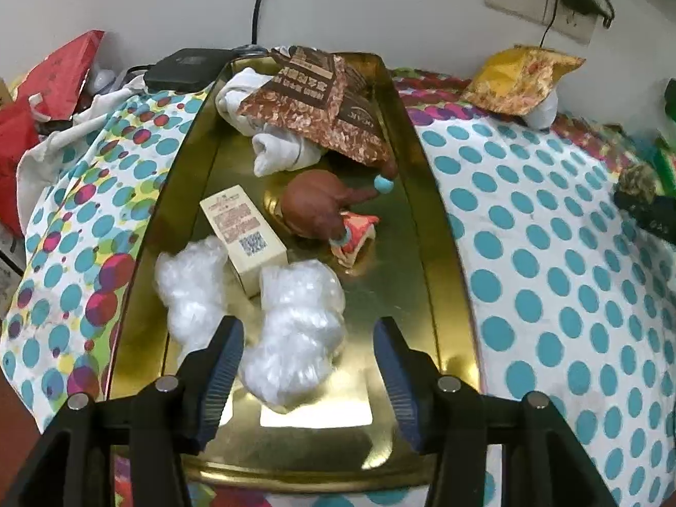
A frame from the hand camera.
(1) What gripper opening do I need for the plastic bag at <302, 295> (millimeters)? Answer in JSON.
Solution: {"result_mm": 37}
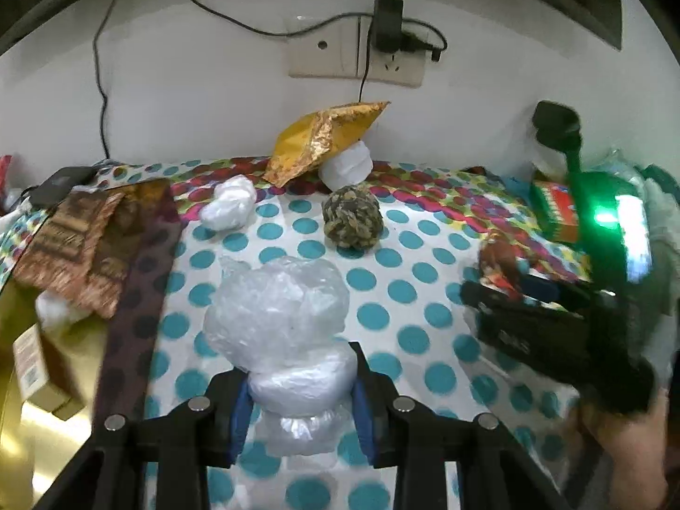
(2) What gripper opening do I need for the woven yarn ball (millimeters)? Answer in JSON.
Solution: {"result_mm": 48}
